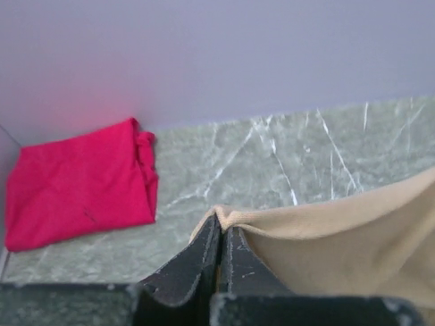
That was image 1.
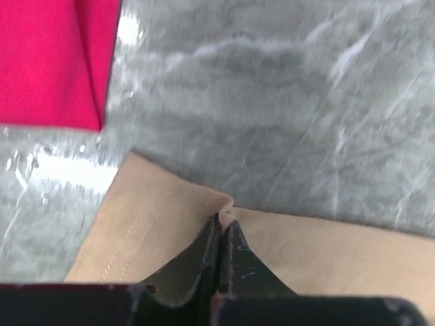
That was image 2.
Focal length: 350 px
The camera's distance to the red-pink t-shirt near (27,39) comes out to 10.9 cm.
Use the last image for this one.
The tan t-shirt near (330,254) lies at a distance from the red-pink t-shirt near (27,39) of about 14.8 cm.
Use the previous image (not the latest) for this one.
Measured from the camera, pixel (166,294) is 7.1 cm away.
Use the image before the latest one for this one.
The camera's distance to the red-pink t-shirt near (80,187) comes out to 59.4 cm.
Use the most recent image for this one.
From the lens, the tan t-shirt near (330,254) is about 16.4 cm away.
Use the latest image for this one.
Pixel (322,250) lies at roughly 16.3 cm from the camera.
